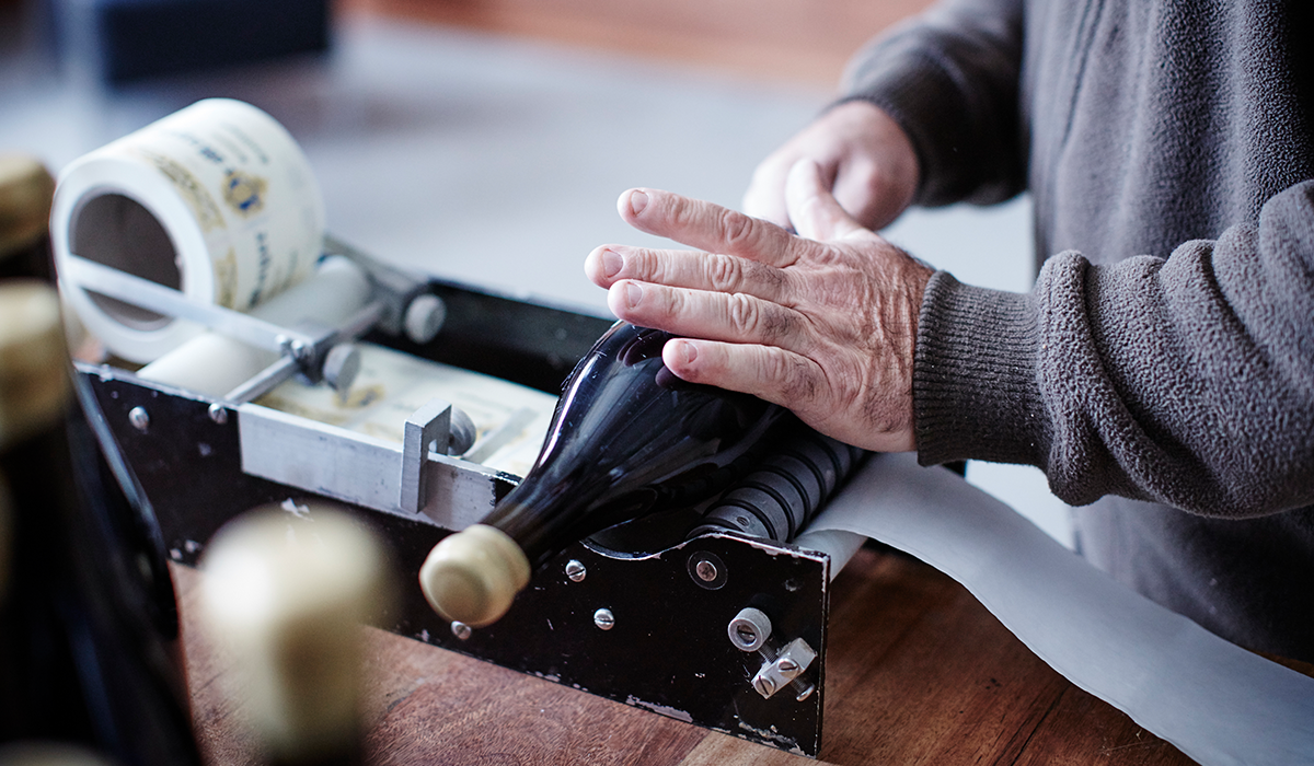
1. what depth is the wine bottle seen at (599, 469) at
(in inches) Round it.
26 inches
